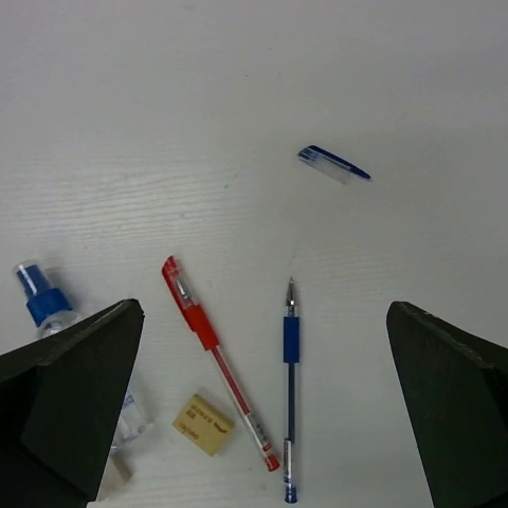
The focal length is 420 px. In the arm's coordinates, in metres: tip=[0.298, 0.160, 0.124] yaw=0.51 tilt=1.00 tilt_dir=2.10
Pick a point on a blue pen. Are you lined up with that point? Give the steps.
Blue pen: pixel (290, 333)
Going straight down, the gripper lands at: (270, 312)
Error right in the image ~ 0.013 m
Error up in the image ~ -0.013 m
Image right, in the arm's axes = (cos(yaw), sin(yaw)) = (cos(0.51), sin(0.51)) = (0.873, 0.488)
Image up, in the arm's axes = (-sin(yaw), cos(yaw)) = (-0.488, 0.873)
Move = error right * image right + error up * image up = 0.013 * (0.873, 0.488) + (-0.013) * (-0.488, 0.873) = (0.018, -0.005) m
Target = tip + move = (0.298, 0.160) + (0.018, -0.005) = (0.316, 0.155) m
Length of the move = sqrt(0.018**2 + (-0.005)**2) = 0.019 m
Lined up (within 0.02 m)? 0.019 < 0.02, so yes
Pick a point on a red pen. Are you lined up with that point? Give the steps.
Red pen: pixel (175, 277)
Going straight down, the gripper lands at: (270, 312)
Error right in the image ~ -0.062 m
Error up in the image ~ 0.023 m
Image right, in the arm's axes = (cos(yaw), sin(yaw)) = (cos(0.51), sin(0.51)) = (0.873, 0.488)
Image up, in the arm's axes = (-sin(yaw), cos(yaw)) = (-0.488, 0.873)
Move = error right * image right + error up * image up = -0.062 * (0.873, 0.488) + 0.023 * (-0.488, 0.873) = (-0.065, -0.010) m
Target = tip + move = (0.298, 0.160) + (-0.065, -0.010) = (0.233, 0.150) m
Length of the move = sqrt((-0.065)**2 + (-0.010)**2) = 0.066 m
Lined up (within 0.02 m)? 0.066 >= 0.02, so no
